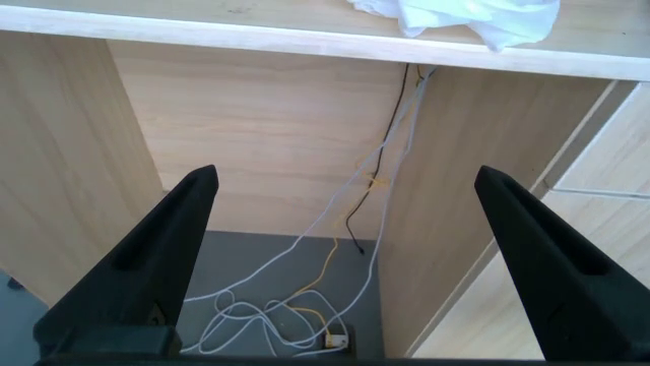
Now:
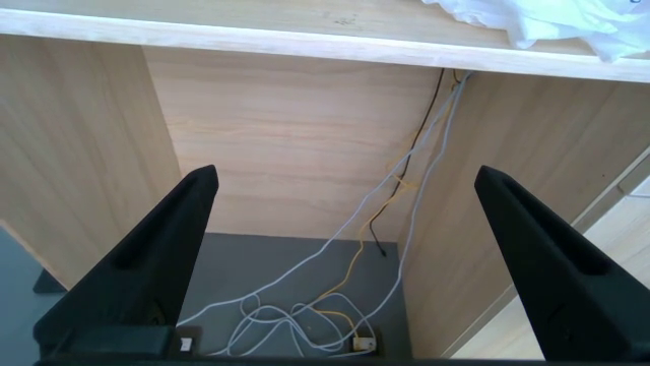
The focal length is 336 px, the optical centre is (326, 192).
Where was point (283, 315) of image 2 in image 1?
[257, 312]
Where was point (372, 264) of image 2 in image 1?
[349, 262]
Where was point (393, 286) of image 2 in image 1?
[365, 283]
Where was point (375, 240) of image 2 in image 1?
[352, 238]
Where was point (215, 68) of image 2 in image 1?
[181, 64]
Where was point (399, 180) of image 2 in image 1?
[372, 177]
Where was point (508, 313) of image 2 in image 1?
[462, 309]
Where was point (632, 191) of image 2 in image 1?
[554, 185]
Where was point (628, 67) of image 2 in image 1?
[517, 57]
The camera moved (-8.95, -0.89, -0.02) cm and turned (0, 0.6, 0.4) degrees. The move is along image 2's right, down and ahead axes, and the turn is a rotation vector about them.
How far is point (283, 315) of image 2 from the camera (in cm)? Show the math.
Match in image 1: (257, 312)
Lens distortion: small
With the camera's turn undone = (257, 312) rotated by (0, -0.6, -0.4) degrees = (254, 313)
Disparity in x = 254 - 283 = -29 px
Pixels from centre = 254 - 326 = -72 px
Depth = (focal length · move right - pixels from centre · move ahead) / disparity = (336 · (-8.95) - (-72) · (-0.02)) / (-29) = (-3007.2 - 1.44) / (-29) = -3008.64 / (-29) = 103.7 cm
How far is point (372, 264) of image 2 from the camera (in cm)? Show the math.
Match in image 1: (349, 262)
Lens distortion: small
With the camera's turn undone = (349, 262) rotated by (0, -0.6, -0.4) degrees = (346, 262)
Disparity in x = 346 - 372 = -26 px
Pixels from centre = 346 - 326 = 20 px
Depth = (focal length · move right - pixels from centre · move ahead) / disparity = (336 · (-8.95) - 20 · (-0.02)) / (-26) = (-3007.2 - (-0.4)) / (-26) = -3006.8 / (-26) = 115.6 cm
